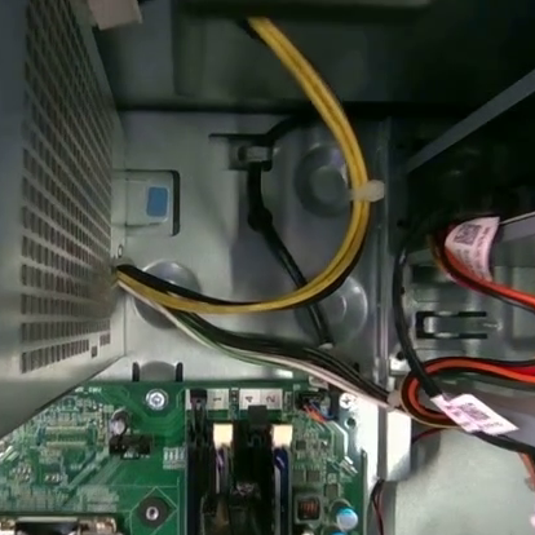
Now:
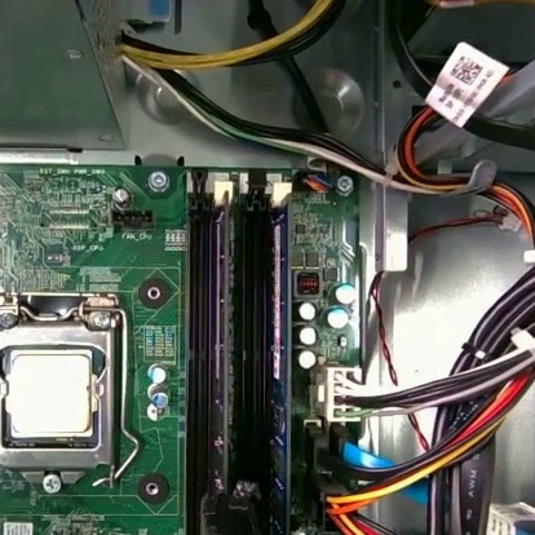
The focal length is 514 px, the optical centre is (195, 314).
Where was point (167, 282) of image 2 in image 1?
[165, 500]
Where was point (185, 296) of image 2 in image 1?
[183, 514]
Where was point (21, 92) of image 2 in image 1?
hidden
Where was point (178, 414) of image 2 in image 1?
out of view
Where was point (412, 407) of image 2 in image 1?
out of view
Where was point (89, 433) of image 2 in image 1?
out of view
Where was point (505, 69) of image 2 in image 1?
[514, 426]
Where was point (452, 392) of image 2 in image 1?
out of view
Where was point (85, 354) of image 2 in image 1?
out of view
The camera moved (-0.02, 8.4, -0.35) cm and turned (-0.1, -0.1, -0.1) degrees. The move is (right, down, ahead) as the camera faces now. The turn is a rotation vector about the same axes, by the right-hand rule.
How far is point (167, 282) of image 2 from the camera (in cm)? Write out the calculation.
Match in image 1: (165, 500)
Lens distortion: small
Corrected for the turn = (165, 500) rotated by (0.1, 0.1, 0.1) degrees = (166, 499)
Shift in y = 499 − 282 = 217 px
Pixels from centre = 499 − 314 = 185 px
Depth = (focal length × move down − pixels from centre × move ahead) / shift = (514 × 8.4 − 185 × (-0.35)) / 217 = (4317.6 − (-64.75)) / 217 = 4382.35 / 217 = 20.2 cm
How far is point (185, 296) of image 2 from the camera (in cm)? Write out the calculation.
Match in image 1: (183, 514)
Lens distortion: small
Corrected for the turn = (183, 514) rotated by (0.1, 0.1, 0.1) degrees = (184, 513)
Shift in y = 513 − 296 = 217 px
Pixels from centre = 513 − 314 = 199 px
Depth = (focal length × move down − pixels from centre × move ahead) / shift = (514 × 8.4 − 199 × (-0.35)) / 217 = (4317.6 − (-69.65)) / 217 = 4387.25 / 217 = 20.2 cm
